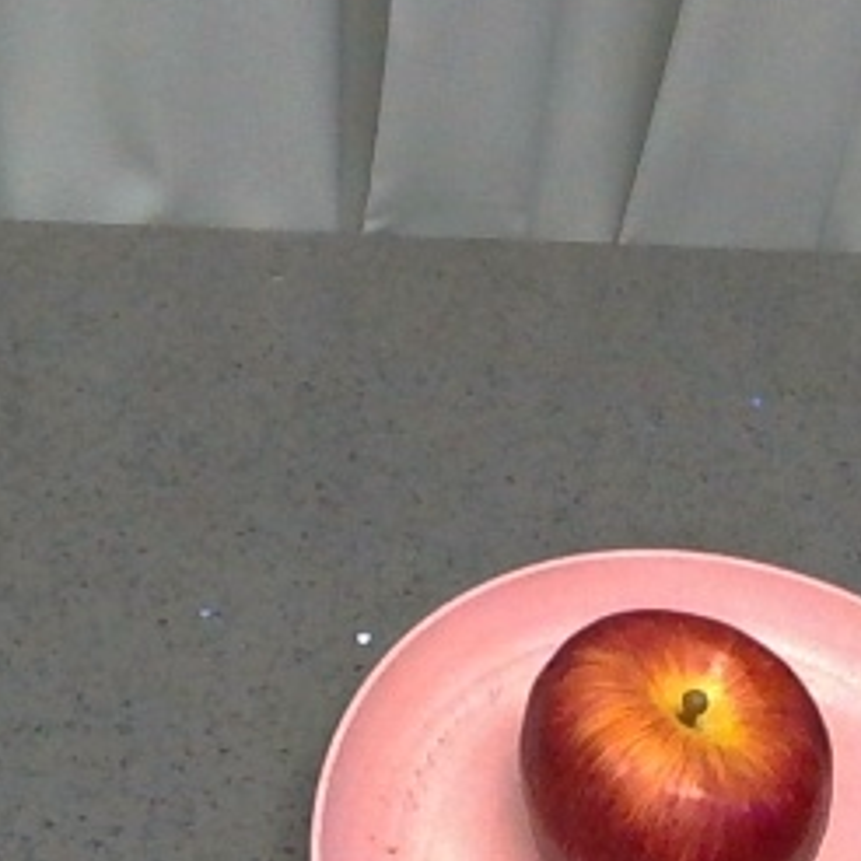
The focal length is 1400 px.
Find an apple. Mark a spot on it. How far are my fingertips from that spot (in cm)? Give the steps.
Where the fingertips would meet: at (510, 554), depth: about 10.2 cm
Apple: at (670, 733), depth: about 34.6 cm
Forward = object depth - fingertip depth = 34.6 - 10.2 = 24.4 cm
Right of the fingertips: about 6.5 cm
Down from the fingertips: about 8.9 cm
Total distance = sqrt(forward^2 + right^2 + down^2) = sqrt(24.4^2 + 6.5^2 + 8.9^2) = 26.8 cm
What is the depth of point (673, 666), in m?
0.362
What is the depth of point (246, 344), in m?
0.604
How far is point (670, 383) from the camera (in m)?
0.598
